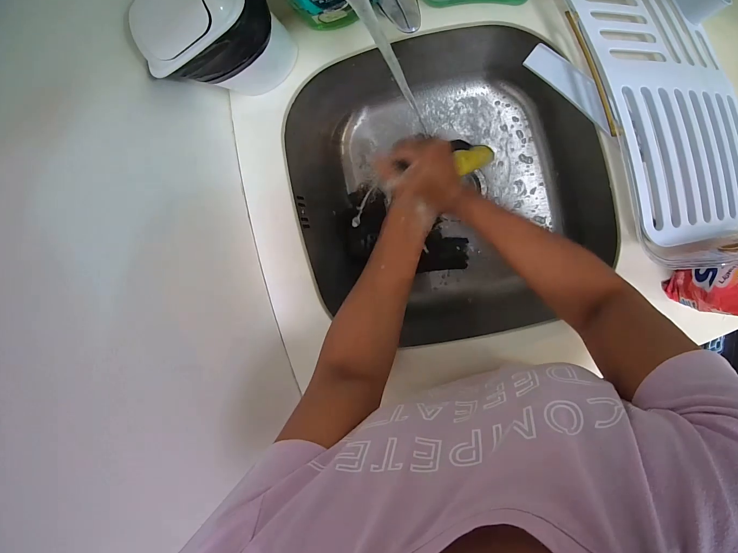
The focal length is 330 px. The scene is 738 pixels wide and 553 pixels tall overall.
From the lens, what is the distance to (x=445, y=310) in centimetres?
56.5

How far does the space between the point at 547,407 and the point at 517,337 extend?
22.6cm

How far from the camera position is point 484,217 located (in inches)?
13.50

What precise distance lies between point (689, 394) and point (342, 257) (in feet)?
1.547

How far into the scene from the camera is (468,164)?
17.33 inches

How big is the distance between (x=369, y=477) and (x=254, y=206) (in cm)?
35.4

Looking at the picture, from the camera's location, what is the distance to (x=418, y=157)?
33.7 centimetres

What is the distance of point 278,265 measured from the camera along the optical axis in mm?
420

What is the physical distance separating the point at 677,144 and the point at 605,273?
0.190 meters

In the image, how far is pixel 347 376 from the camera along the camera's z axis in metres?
0.317

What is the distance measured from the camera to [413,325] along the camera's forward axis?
586 millimetres

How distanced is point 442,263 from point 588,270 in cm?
29.5

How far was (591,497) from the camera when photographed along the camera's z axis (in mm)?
103

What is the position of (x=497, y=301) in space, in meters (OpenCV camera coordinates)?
(0.215, 0.040, 0.528)

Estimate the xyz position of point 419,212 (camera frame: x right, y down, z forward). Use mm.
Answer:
(58, -75, 380)

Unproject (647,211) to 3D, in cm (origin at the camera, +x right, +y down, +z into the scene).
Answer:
(28.9, -7.3, 25.4)

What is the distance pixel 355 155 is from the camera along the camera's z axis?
0.547m

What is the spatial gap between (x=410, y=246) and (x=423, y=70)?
35.1 cm
